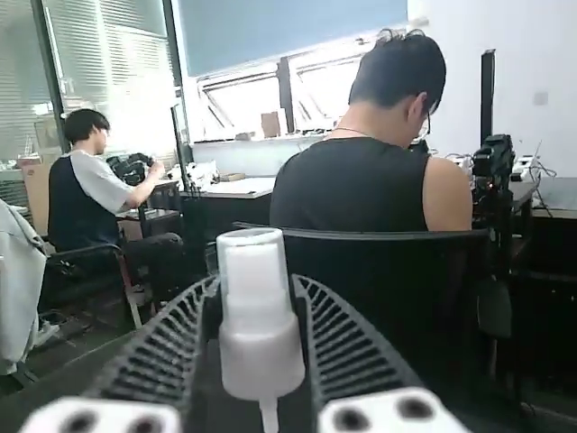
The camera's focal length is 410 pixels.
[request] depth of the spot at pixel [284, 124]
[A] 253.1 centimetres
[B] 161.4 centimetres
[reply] [A] 253.1 centimetres
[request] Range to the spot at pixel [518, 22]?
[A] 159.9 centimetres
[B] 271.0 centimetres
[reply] [A] 159.9 centimetres
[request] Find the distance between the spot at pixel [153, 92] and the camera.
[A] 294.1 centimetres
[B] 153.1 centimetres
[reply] [A] 294.1 centimetres
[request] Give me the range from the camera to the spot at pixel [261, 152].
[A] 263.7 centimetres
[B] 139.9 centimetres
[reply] [A] 263.7 centimetres
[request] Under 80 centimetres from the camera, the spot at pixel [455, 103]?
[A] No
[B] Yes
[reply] [A] No
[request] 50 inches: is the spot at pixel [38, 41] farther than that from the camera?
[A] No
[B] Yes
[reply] [B] Yes
